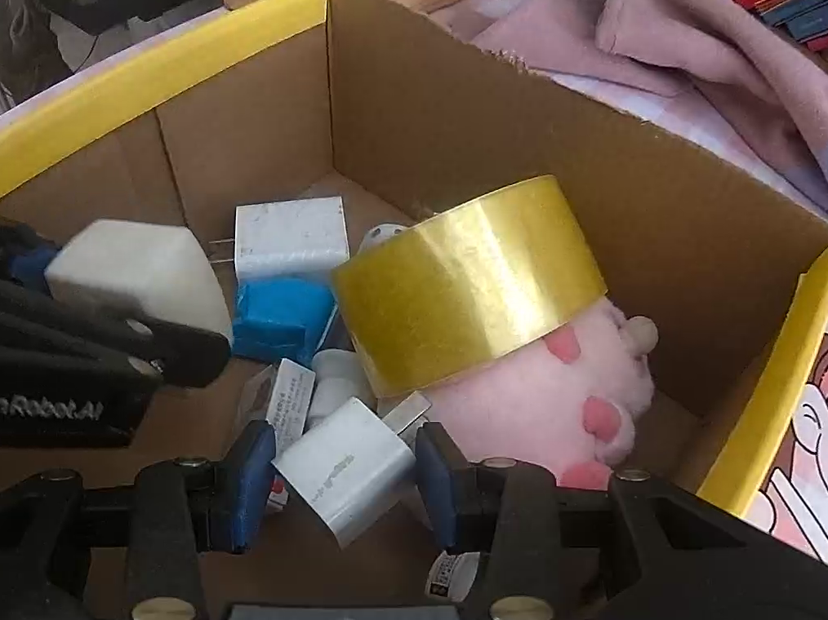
Would the test x < width / 2 evaluate to true for the pink plush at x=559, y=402?
no

Pushed sideways the long way to the frame's border, which border does the pink plush hit, left or right?
left

